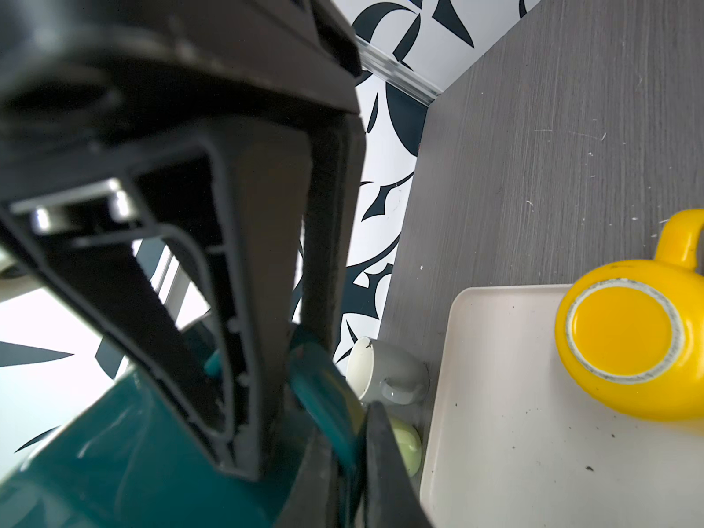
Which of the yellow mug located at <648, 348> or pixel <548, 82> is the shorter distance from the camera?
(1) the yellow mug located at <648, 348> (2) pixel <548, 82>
(1)

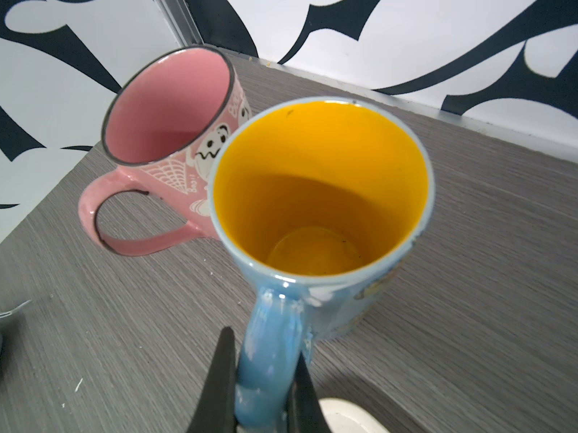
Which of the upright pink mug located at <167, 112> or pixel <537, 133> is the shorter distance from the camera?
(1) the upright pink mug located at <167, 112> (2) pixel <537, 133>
(1)

